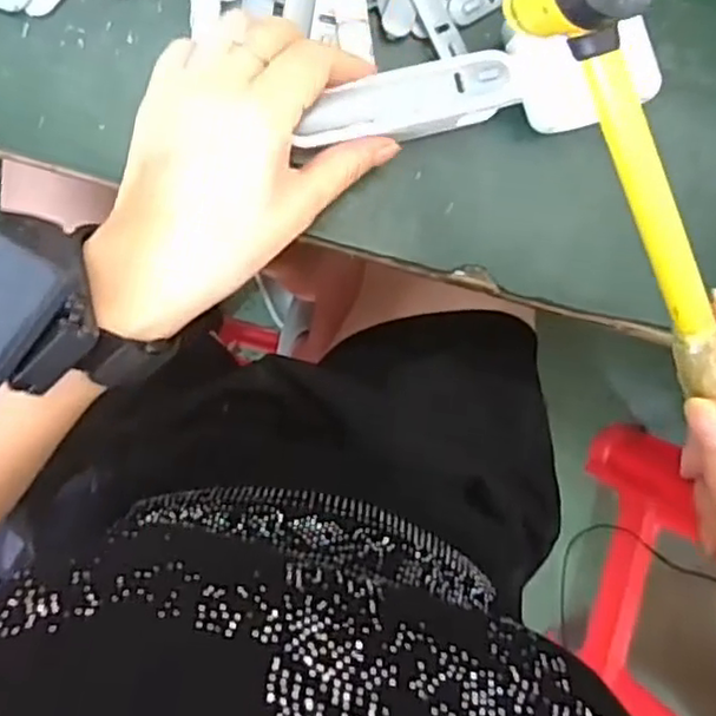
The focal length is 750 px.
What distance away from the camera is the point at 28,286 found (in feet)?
0.76

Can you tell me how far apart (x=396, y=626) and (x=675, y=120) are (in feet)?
0.88

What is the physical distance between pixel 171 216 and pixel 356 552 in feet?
0.54

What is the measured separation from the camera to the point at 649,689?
96.7 cm

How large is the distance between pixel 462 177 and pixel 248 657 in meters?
0.22

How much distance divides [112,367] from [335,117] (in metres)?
0.13

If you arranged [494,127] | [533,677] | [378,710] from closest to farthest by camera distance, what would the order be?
[378,710]
[533,677]
[494,127]

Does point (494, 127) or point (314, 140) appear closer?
point (314, 140)

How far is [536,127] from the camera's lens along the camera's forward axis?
330 mm

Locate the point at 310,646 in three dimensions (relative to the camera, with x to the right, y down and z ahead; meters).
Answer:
(-0.013, 0.079, 0.231)

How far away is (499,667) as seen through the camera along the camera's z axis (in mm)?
247

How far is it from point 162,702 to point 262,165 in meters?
0.16

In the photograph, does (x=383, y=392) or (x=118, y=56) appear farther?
(x=383, y=392)

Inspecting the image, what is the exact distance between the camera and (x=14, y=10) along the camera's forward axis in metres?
0.31

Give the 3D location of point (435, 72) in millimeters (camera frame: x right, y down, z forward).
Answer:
(32, -119, 295)

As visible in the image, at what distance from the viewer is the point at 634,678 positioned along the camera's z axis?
3.221 ft

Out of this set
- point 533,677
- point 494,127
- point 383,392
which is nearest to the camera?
point 533,677

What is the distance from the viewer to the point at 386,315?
1.779 feet

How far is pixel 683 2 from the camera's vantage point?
0.35 meters

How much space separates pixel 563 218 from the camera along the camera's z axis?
0.34 m

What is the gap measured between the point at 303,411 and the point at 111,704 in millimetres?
277

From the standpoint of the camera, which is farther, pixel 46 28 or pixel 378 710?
pixel 46 28

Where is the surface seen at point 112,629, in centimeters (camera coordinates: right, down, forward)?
(-6.6, 7.0, 21.8)
